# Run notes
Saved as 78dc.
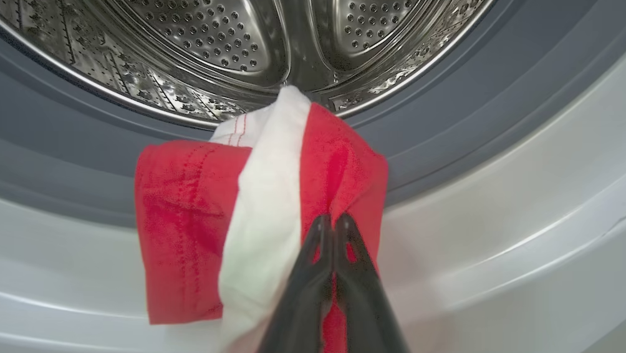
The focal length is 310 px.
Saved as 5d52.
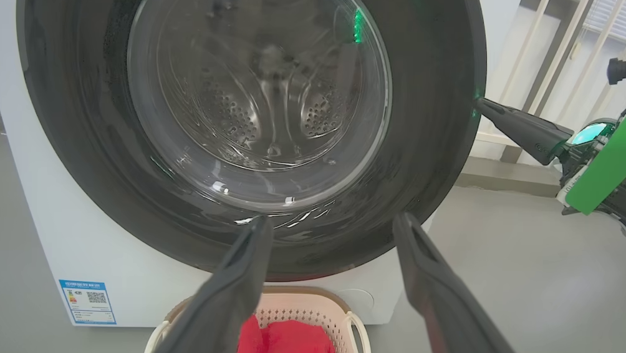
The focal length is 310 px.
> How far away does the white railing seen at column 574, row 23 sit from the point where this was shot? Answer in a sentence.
The white railing seen at column 574, row 23 appears at a camera distance of 51 in.
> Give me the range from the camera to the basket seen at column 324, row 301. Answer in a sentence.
Measured from the camera, the basket seen at column 324, row 301 is 21 in away.
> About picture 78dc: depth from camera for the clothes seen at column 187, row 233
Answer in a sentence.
The range from the camera to the clothes seen at column 187, row 233 is 5 in.
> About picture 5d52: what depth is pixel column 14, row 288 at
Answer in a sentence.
Relative to the camera, pixel column 14, row 288 sits at a depth of 25 in.
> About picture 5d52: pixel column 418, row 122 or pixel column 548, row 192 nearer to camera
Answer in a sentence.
From the camera's viewpoint, the closer of pixel column 418, row 122 and pixel column 548, row 192 is pixel column 418, row 122.
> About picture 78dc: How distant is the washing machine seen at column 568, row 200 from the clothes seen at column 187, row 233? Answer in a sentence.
The clothes seen at column 187, row 233 and the washing machine seen at column 568, row 200 are 7 in apart.
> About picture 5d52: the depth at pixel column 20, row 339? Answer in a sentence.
Along the camera's viewing axis, pixel column 20, row 339 is 21 in out.
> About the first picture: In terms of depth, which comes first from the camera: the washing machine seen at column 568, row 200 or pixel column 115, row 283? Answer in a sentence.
From the camera's viewpoint, the closer of the washing machine seen at column 568, row 200 and pixel column 115, row 283 is the washing machine seen at column 568, row 200.
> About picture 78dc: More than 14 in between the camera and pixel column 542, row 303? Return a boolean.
False
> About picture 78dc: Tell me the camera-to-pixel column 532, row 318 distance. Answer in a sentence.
From the lens, pixel column 532, row 318 is about 7 in away.
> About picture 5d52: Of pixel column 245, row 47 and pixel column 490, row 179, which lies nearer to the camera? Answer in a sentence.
Of pixel column 245, row 47 and pixel column 490, row 179, the lower depth value goes to pixel column 245, row 47.
